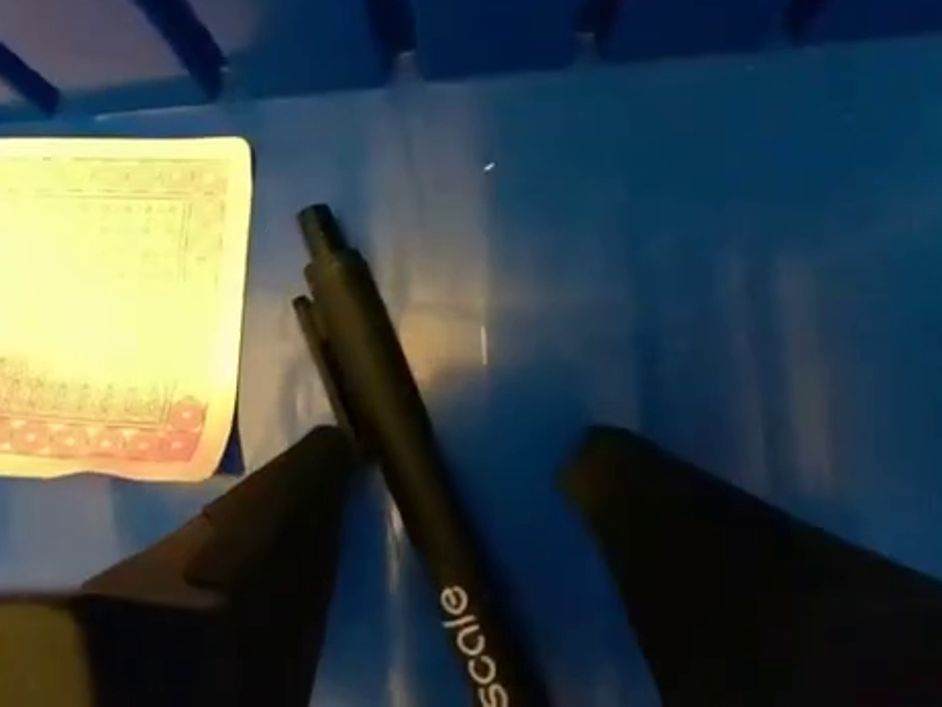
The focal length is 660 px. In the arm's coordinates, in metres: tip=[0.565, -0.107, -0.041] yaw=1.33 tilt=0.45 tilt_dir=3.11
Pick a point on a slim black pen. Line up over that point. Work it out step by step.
Slim black pen: at (396, 432)
Going straight down, the gripper lands at: (475, 452)
Error right in the picture: about -0.013 m
Error up in the picture: about 0.004 m
Picture right, in the arm's axes = (cos(yaw), sin(yaw)) = (cos(1.33), sin(1.33)) = (0.238, 0.971)
Picture up, in the arm's axes = (-sin(yaw), cos(yaw)) = (-0.971, 0.238)
Move = error right * picture right + error up * picture up = -0.013 * (0.238, 0.971) + 0.004 * (-0.971, 0.238) = (-0.007, -0.012) m
New position = tip + move = (0.565, -0.107) + (-0.007, -0.012) = (0.558, -0.119) m
Length of the move = sqrt((-0.007)^2 + (-0.012)^2) = 0.014 m
Lined up before moving (within 0.02 m)? 0.014 < 0.02, so yes
